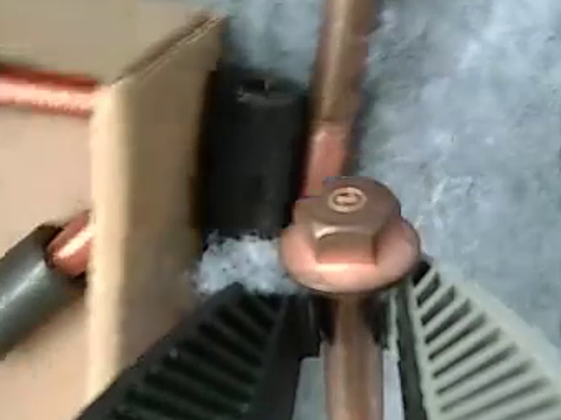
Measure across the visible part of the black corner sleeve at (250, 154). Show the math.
Physical size ≈ 3.2 cm
Edges: (243, 235), (259, 71)
Apparent size = sqrt((259 - 243)^2 + (235 - 71)^2) = 165 px
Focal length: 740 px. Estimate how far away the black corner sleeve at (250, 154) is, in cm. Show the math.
Depth = focal length * physical size / apparent size = 740 * 3.2 / 165 = 14.4 cm
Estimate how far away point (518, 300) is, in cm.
16.5
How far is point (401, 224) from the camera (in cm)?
11.6
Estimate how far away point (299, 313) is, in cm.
11.9
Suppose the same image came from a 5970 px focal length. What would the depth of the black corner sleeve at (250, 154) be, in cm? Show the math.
Depth = focal length * physical size / apparent size = 5970 * 3.2 / 165 = 115.8 cm
